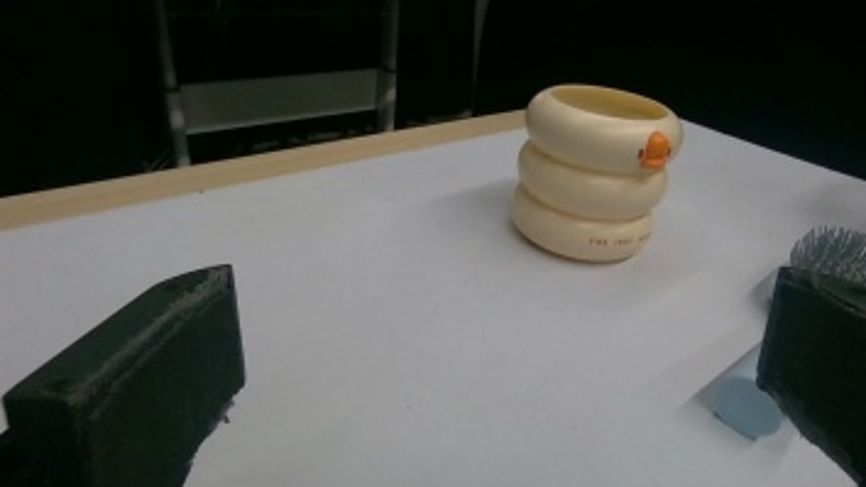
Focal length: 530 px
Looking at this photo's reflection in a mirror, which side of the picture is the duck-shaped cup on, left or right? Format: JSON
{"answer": "left"}

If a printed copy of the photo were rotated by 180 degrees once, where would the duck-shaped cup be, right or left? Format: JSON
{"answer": "left"}

